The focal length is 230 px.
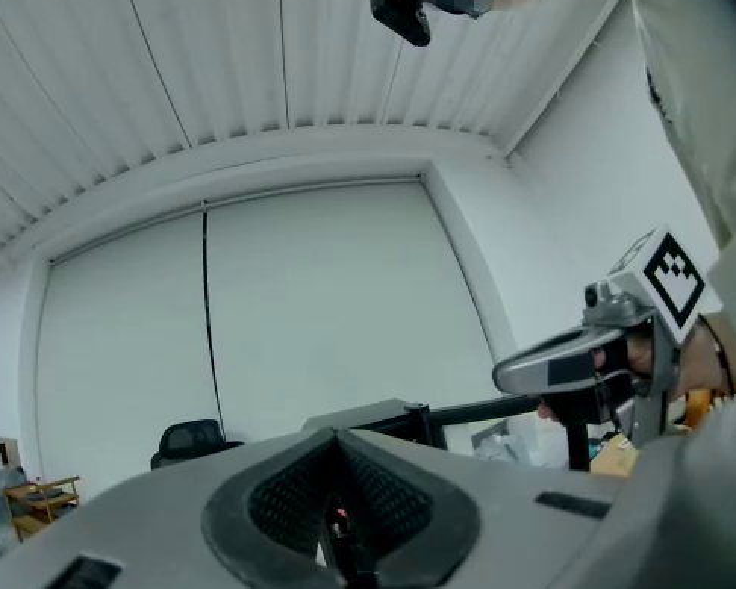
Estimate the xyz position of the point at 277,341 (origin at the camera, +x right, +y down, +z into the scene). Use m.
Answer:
(-0.510, 0.265, 1.213)

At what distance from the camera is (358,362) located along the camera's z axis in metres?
1.269

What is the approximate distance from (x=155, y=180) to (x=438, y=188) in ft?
7.055

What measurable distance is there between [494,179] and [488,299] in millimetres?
1178

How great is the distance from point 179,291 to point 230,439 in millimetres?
985

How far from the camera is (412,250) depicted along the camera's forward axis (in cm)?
162.4

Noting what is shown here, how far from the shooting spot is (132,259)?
1167mm

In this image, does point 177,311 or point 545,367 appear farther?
point 177,311

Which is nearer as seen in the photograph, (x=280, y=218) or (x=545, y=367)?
(x=545, y=367)

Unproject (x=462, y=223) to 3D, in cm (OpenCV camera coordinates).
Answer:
(68.7, -51.7, 161.6)

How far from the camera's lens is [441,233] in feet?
5.720

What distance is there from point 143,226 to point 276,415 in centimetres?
176.4

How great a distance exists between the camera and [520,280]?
1.501 metres

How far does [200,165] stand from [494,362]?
97.57 inches

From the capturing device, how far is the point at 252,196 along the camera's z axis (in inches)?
59.44

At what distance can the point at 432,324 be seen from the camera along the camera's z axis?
145.3 centimetres

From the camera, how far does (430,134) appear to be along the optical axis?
180.3 cm

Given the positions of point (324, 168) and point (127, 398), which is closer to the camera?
point (127, 398)

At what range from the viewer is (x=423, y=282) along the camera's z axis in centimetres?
154.8

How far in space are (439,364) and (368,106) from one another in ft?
6.272

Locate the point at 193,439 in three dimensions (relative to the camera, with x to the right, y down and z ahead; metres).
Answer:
(-0.834, 0.702, 0.781)

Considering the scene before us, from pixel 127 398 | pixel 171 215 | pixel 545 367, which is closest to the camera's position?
pixel 545 367

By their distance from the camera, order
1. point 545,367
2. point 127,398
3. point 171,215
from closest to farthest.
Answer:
point 545,367 → point 127,398 → point 171,215
